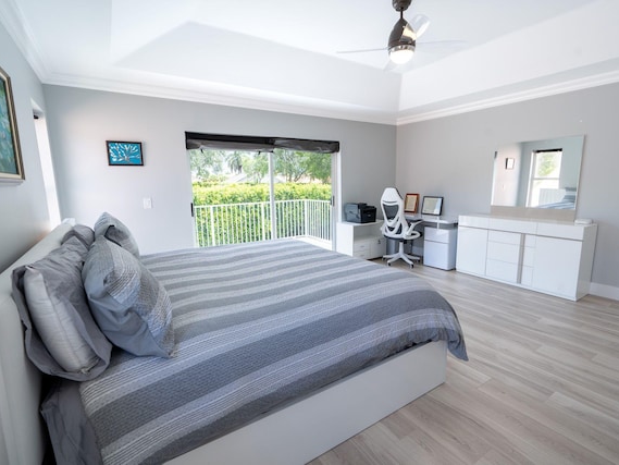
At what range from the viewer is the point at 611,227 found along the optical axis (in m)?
3.25

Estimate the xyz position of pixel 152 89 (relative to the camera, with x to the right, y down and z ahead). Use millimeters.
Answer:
(-1662, -1514, 3251)

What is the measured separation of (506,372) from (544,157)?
2.84 meters

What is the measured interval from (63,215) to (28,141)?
1113 millimetres

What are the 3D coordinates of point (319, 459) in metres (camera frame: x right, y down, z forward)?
(0.05, 1.13, 1.52)

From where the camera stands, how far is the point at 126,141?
322 centimetres

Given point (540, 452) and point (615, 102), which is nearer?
point (540, 452)

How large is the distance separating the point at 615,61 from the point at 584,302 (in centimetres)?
236

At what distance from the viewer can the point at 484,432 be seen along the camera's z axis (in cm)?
166

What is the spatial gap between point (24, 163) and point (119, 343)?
1.60 meters

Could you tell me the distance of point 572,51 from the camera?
9.14 ft

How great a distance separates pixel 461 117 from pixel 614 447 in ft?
13.4

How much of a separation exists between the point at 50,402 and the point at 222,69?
2912 mm

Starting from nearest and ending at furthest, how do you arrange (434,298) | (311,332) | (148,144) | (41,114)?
(311,332)
(434,298)
(41,114)
(148,144)

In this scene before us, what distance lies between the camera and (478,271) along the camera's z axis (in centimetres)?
411

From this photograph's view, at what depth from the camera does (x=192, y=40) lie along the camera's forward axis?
2645mm

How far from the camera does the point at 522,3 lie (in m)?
2.38

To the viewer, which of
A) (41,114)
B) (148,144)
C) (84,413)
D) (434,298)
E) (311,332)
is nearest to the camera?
(84,413)

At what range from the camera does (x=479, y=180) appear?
433 centimetres

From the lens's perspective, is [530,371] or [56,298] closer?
[56,298]

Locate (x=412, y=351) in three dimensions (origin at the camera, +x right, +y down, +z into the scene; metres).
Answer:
(0.61, 0.70, 1.80)

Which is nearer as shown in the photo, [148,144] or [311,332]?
[311,332]

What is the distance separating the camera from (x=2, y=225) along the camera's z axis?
4.97 feet
